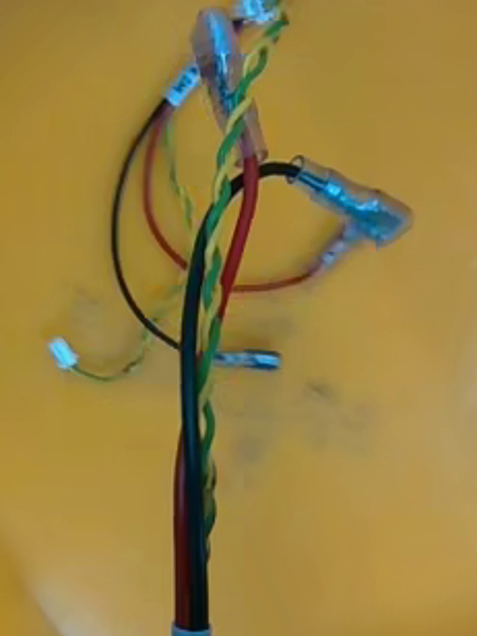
(1) what is distance of the point at (391, 312) to the camera
[centimeters]
Solution: Approximately 23.8 centimeters.
(2) Camera-to-point at (368, 333) range in centimeters?
Solution: Depth: 23.9 centimeters.
(3) So how far away from us is the point at (395, 186) in this picture in centimeters?
Solution: Its depth is about 22.7 centimeters.
(4) What depth does the camera see the point at (405, 372) at in centimeters?
Solution: Looks like 24.3 centimeters.
(5) Depth reading at the point at (34, 234) in centimeters?
Solution: Roughly 22.9 centimeters.
(6) The point at (426, 360) is less than 60 centimeters from camera, true? (Y/N)
Solution: Y
(7) The point at (285, 469) is how far from the camera in centimeters?
Solution: Roughly 25.1 centimeters.
(8) how far apart the point at (285, 469) and the point at (368, 333)
[centimeters]
Solution: Around 5.0 centimeters, point to point.
